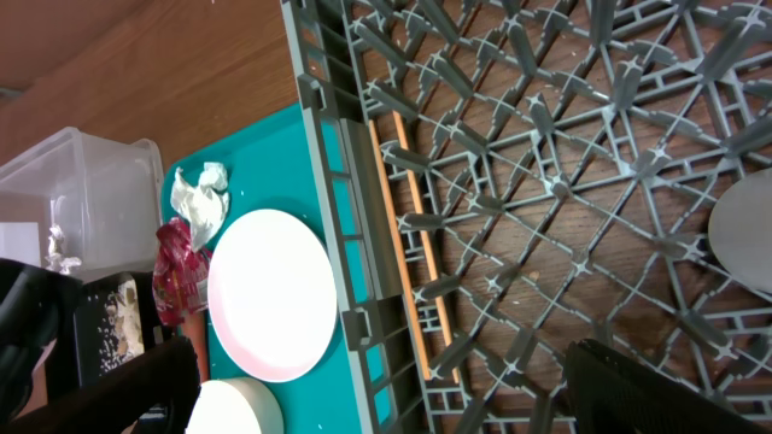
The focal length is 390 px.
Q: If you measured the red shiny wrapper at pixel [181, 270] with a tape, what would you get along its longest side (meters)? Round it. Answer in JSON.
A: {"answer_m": 0.13}
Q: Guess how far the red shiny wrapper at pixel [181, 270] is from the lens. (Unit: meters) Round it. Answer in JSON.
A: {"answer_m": 0.49}
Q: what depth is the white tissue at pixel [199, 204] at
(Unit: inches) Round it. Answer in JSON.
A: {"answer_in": 18}
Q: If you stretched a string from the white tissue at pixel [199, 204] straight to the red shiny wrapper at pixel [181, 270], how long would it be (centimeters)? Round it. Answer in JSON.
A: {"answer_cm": 9}
